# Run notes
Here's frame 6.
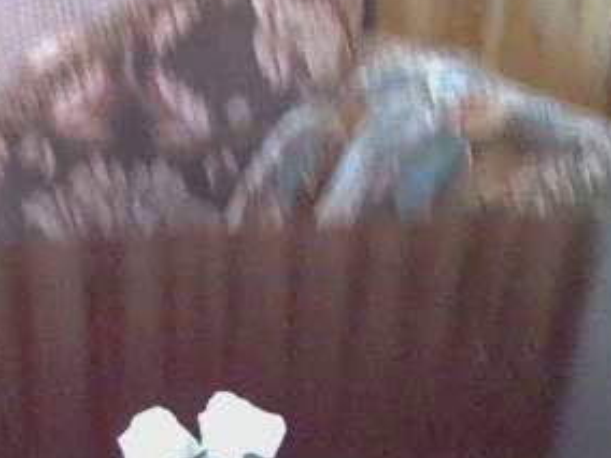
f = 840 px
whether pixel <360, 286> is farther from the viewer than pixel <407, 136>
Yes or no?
No.
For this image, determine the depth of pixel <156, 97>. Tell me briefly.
Around 132.3 cm.
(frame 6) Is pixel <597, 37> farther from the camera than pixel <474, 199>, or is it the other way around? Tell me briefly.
The more distant is pixel <597, 37>.
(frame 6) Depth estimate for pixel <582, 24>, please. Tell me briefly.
Looks like 244.0 cm.
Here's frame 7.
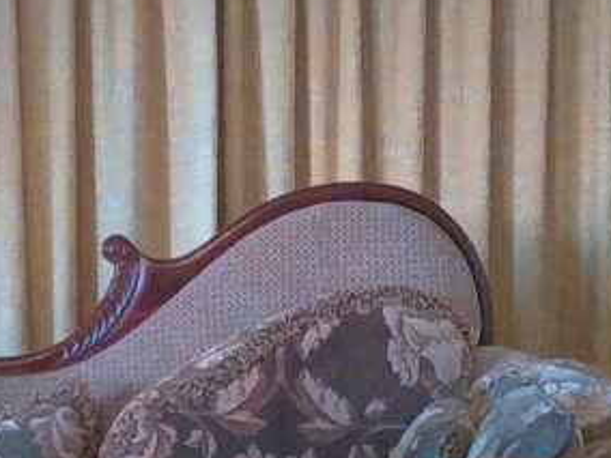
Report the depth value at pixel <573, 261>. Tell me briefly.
It's roughly 257.6 cm from the lens.
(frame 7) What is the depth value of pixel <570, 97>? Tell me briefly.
257.6 cm.
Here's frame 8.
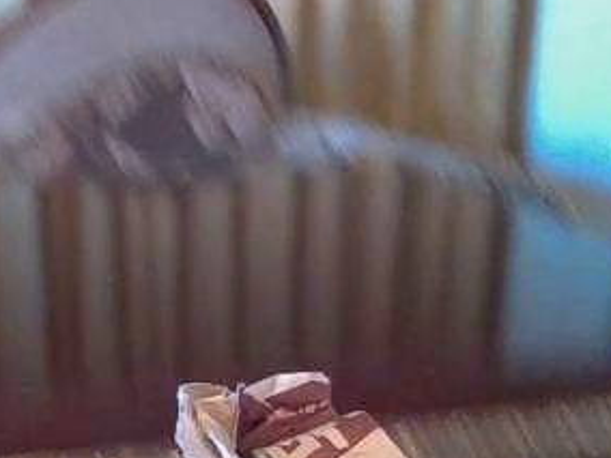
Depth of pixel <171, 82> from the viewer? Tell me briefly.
161.0 cm, roughly.
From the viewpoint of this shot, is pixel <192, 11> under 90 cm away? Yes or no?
No.
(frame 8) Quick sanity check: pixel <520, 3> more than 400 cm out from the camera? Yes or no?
No.
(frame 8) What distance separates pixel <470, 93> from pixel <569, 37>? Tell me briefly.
Around 59.3 cm.
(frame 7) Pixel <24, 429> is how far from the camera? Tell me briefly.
Roughly 154.2 cm.
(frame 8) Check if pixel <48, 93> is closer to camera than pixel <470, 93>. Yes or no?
Yes.
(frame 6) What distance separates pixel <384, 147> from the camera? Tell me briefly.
That's 94.6 cm.
